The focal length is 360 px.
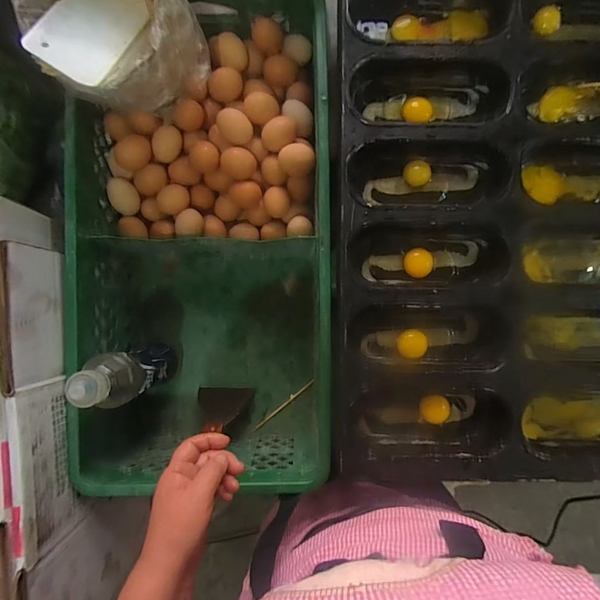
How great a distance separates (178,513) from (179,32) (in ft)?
1.65

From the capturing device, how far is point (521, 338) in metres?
0.43

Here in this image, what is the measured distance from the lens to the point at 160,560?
302 millimetres

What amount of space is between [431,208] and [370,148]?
0.11 meters

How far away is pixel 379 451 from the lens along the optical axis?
0.41 m

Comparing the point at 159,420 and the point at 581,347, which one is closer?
the point at 581,347

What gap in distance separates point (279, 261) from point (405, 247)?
244 mm

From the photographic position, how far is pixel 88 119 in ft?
1.67

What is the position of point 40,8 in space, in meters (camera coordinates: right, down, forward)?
(-0.297, -0.334, 0.433)

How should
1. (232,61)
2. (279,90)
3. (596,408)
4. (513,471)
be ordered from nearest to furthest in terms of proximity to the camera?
(513,471) < (596,408) < (232,61) < (279,90)

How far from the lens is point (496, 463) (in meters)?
0.40

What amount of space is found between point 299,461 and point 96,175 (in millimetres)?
492

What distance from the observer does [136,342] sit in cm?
61.6

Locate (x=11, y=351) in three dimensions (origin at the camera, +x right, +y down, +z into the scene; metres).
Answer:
(-0.304, 0.055, 0.390)

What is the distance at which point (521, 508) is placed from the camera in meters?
1.11

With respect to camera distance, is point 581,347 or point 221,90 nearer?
point 581,347

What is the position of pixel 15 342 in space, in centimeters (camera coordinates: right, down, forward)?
(-29.9, 4.6, 39.0)

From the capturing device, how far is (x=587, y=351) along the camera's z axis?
43.2 centimetres

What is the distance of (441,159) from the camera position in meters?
0.45

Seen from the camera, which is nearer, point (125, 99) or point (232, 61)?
point (125, 99)

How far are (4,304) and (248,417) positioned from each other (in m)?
0.37

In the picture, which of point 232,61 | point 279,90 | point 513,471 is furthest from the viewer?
point 279,90

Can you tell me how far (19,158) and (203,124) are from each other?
90.9 centimetres
